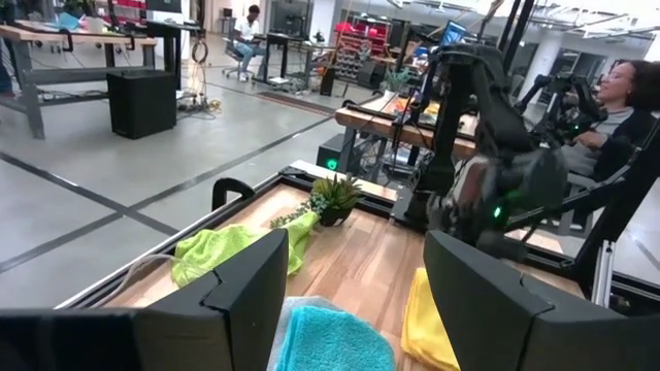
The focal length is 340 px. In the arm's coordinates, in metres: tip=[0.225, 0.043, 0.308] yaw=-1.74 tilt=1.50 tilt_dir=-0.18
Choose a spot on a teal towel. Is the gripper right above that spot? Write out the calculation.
Teal towel: at (333, 343)
Spot straight below the gripper: below the picture
Gap right in the picture ≈ 0.036 m
Gap up in the picture ≈ 0.196 m
Picture right, in the arm's axes = (cos(yaw), sin(yaw)) = (cos(-1.74), sin(-1.74)) = (-0.168, -0.986)
Picture up, in the arm's axes = (-sin(yaw), cos(yaw)) = (0.986, -0.168)
Move = gap right · picture right + gap up · picture up = 0.036 · (-0.168, -0.986) + 0.196 · (0.986, -0.168) = (0.187, -0.068) m
Target = tip + move = (0.225, 0.043) + (0.187, -0.068) = (0.412, -0.025) m
Distance to move = √(0.187² + (-0.068)²) = 0.199 m
Lined up (within 0.02 m)? 0.199 ≥ 0.02, so no
